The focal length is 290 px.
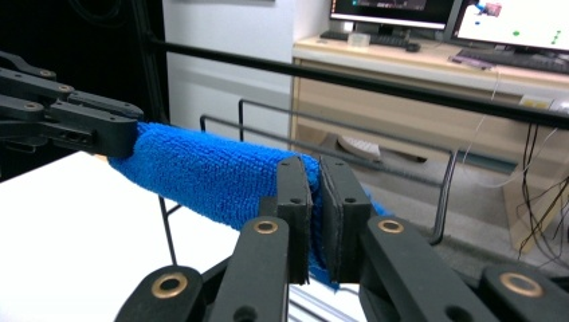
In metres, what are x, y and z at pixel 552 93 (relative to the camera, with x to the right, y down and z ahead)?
(0.915, -0.230, 0.989)

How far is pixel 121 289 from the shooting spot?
0.392 meters

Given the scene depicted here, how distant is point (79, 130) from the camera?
147mm

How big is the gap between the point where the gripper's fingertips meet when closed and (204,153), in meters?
0.056

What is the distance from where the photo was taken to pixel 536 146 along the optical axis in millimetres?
1070

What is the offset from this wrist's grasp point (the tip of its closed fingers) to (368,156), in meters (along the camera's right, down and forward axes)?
(0.525, -0.034, 1.735)

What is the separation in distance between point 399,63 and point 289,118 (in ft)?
2.052

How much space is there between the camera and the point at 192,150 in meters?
0.149

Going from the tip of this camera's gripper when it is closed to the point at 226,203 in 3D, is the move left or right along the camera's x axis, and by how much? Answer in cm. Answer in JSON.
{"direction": "left", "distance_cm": 3.6}

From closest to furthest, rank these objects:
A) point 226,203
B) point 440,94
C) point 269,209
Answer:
point 269,209 < point 226,203 < point 440,94

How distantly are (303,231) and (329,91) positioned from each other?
144.8 cm

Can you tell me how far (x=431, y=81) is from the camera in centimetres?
114.0

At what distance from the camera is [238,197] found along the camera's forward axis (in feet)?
0.430

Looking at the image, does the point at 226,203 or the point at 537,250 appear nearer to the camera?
the point at 226,203

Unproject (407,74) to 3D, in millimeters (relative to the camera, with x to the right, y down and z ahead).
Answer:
(497, -348, 1171)

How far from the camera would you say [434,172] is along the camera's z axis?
1.811m

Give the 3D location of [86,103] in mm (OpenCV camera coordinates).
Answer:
(-109, -31, 160)

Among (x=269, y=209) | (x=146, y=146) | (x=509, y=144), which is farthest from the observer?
(x=509, y=144)

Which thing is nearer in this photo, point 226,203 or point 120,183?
point 226,203

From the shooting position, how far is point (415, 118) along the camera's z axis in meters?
1.281

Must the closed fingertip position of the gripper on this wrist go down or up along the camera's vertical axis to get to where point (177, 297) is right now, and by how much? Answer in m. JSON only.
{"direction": "down", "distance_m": 0.017}

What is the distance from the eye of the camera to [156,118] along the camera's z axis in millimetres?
1671

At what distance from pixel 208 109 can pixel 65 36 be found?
0.784 metres

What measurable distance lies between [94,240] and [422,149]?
128.3cm

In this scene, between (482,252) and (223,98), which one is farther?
(223,98)

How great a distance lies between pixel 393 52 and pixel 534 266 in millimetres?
1074

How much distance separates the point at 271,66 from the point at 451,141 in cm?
82.1
